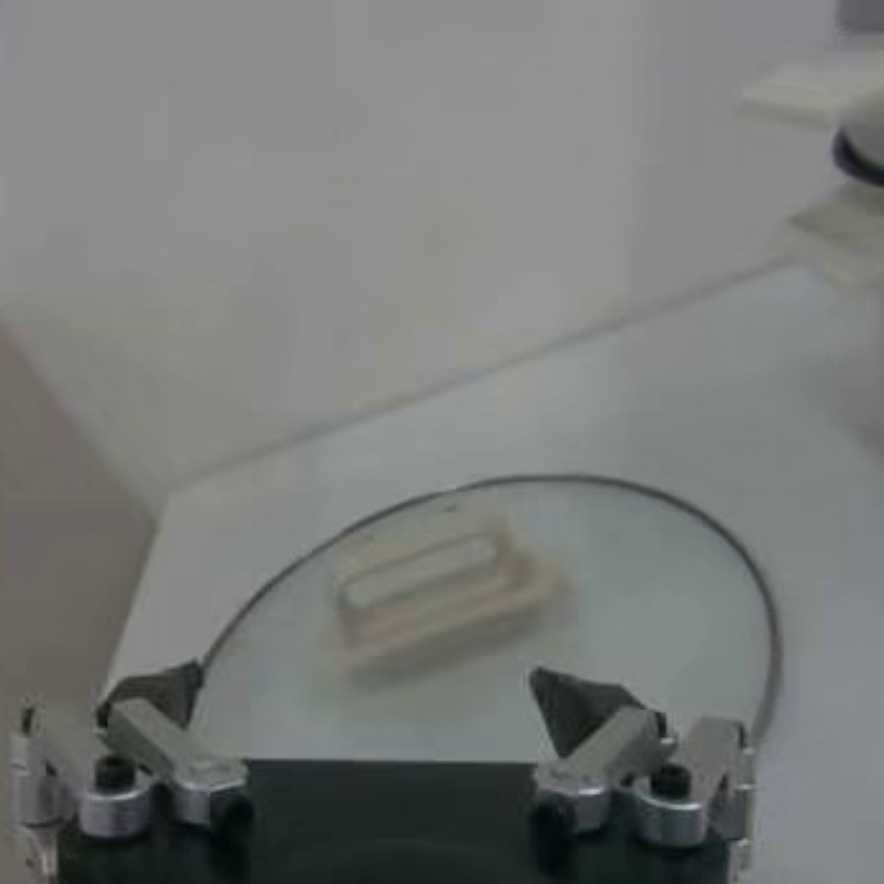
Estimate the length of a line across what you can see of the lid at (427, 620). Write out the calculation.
Actual size ≈ 28.1 cm
Edges: (234, 620), (775, 620)
Size in the image = 775 - 234 = 541 px
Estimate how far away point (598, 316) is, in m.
0.633
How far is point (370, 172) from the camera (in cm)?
59.0
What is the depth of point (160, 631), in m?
0.521
